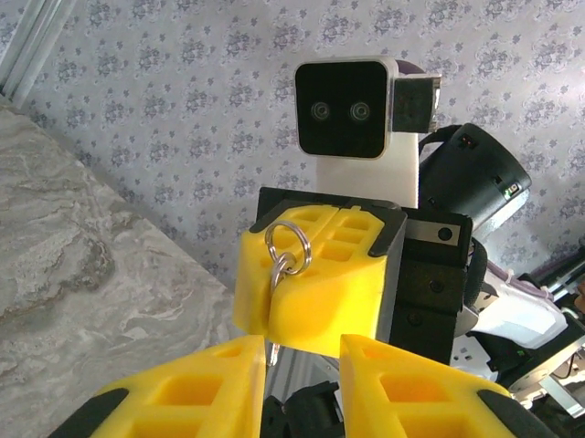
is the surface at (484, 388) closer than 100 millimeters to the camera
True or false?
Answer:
true
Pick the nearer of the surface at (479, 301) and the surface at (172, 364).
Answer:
surface at (172, 364)
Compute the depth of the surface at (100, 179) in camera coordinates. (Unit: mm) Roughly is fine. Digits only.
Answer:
691
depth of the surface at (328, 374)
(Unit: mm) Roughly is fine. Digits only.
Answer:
750
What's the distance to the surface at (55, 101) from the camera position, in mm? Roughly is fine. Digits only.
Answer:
666
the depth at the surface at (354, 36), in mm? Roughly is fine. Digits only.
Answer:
605
